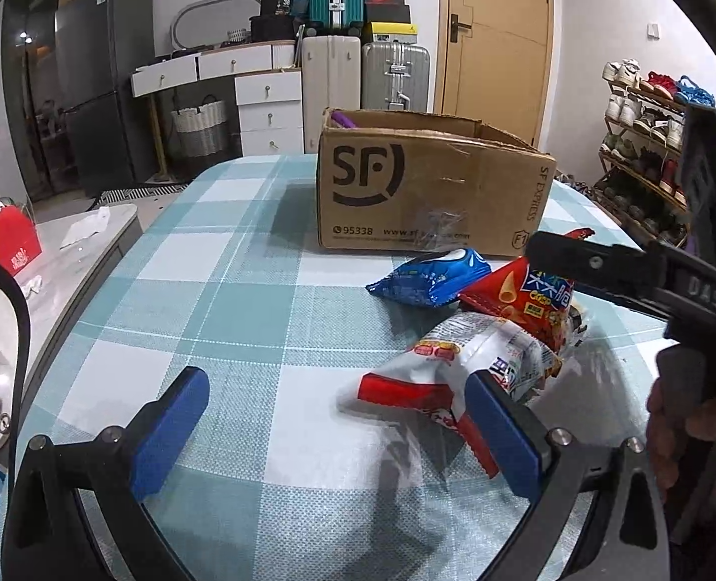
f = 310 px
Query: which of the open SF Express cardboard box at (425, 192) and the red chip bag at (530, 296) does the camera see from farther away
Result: The open SF Express cardboard box
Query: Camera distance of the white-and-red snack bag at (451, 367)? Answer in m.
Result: 0.127 m
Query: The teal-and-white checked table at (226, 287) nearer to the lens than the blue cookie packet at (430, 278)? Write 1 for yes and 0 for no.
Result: 0
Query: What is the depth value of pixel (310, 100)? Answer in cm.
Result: 137.4 cm
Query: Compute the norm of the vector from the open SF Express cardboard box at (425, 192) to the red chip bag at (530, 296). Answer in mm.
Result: 117 mm
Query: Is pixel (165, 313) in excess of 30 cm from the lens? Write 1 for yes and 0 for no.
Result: 0
